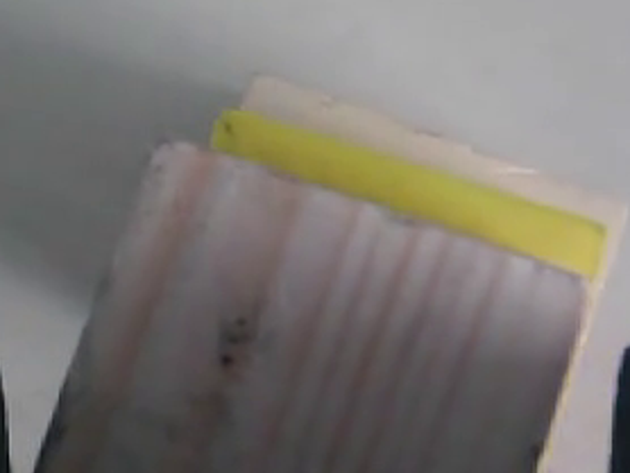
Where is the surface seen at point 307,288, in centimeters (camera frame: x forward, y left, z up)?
(11.5, 0.1, -0.5)

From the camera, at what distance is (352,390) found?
0.375 feet

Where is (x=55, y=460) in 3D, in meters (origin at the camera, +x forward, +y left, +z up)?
(0.117, 0.027, -0.023)

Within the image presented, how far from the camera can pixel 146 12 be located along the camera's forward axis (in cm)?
30.9

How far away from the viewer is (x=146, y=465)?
116mm

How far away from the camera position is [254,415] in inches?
4.54

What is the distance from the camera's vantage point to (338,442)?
0.11 meters

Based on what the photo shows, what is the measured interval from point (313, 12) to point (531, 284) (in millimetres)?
202

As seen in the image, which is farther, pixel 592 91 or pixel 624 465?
pixel 592 91

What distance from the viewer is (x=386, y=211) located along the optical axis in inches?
4.53

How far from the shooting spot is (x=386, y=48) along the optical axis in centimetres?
30.0

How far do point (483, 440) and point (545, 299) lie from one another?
1.5 centimetres

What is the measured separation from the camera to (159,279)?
0.384ft

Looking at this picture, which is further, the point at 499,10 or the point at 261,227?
the point at 499,10

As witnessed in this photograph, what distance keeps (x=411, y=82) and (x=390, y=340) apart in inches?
7.59

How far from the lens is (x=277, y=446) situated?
0.12m

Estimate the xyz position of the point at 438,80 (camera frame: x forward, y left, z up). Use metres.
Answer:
(0.298, -0.033, 0.042)

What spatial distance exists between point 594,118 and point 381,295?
19.4 centimetres

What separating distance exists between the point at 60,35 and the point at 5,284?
7.2cm

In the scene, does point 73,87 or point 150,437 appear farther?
point 73,87

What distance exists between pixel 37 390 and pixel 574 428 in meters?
0.14
